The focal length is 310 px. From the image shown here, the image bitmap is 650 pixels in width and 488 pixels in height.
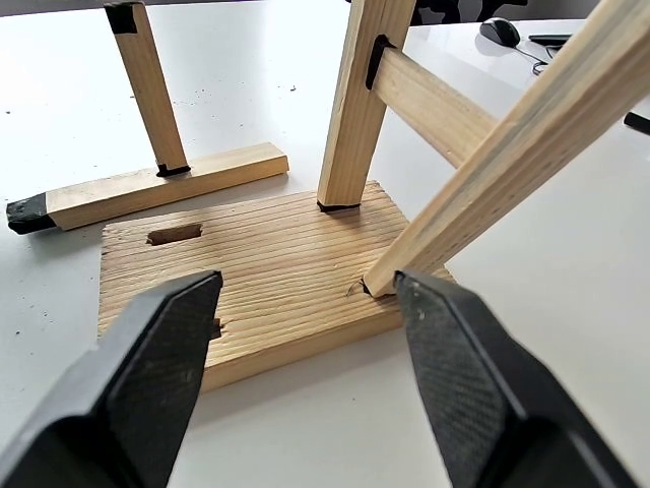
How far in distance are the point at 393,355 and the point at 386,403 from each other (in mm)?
31

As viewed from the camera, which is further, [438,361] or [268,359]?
[268,359]

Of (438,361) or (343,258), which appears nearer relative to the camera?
(438,361)

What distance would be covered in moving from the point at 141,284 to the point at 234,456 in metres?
0.119

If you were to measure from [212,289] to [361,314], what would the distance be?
0.123 metres

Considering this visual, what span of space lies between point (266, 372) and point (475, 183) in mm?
156

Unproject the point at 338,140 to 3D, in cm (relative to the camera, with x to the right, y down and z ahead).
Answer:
(1.4, -8.6, 21.9)

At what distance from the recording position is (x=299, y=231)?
0.241 meters

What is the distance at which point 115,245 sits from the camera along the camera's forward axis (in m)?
0.219

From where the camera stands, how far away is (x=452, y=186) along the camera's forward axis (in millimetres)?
135

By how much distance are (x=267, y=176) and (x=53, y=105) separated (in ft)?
0.948

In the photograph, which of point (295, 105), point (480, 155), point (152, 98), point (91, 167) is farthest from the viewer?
point (295, 105)

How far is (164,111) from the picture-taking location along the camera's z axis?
244 millimetres

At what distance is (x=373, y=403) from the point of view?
18.7 centimetres

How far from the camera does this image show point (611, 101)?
0.092m

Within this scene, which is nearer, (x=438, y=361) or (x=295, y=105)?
(x=438, y=361)

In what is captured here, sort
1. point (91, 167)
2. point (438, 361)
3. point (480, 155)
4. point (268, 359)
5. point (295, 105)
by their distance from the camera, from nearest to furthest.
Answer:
point (438, 361), point (480, 155), point (268, 359), point (91, 167), point (295, 105)

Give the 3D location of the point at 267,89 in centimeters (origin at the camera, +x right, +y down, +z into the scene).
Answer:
(-7.1, -23.8, 43.0)

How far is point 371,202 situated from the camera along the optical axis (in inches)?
10.52

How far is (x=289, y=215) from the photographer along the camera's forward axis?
0.825 feet

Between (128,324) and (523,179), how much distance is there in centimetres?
13.8

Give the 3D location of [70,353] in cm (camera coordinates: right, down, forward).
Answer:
(-15.6, 5.8, 19.3)

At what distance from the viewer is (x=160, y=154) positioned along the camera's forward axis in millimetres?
264
